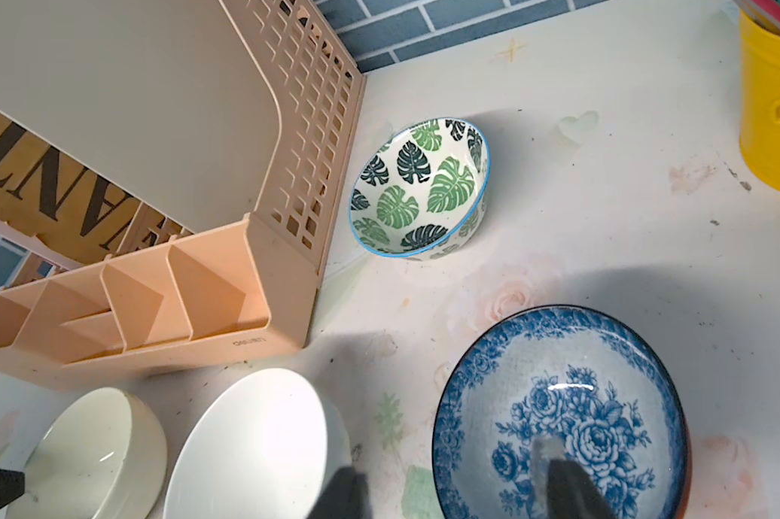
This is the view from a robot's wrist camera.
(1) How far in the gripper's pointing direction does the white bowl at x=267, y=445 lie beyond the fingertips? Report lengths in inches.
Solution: ~6.9 in
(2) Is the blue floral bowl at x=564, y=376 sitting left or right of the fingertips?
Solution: right
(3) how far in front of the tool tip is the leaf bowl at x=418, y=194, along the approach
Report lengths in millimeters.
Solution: ~339 mm
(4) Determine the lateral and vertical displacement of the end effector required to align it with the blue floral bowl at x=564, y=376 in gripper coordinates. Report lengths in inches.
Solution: right: 2.6 in, down: 4.9 in
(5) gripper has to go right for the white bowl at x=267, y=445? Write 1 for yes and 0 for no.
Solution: 0
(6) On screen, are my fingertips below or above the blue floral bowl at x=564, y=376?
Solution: below
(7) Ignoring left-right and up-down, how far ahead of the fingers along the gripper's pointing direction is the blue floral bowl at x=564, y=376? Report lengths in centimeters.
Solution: ~14.8 cm
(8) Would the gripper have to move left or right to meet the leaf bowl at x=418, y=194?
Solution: left
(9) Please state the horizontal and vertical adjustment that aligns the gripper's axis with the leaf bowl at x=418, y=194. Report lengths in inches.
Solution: left: 1.0 in, down: 4.5 in
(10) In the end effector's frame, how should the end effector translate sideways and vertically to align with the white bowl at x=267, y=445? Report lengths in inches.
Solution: left: 4.8 in, down: 8.4 in
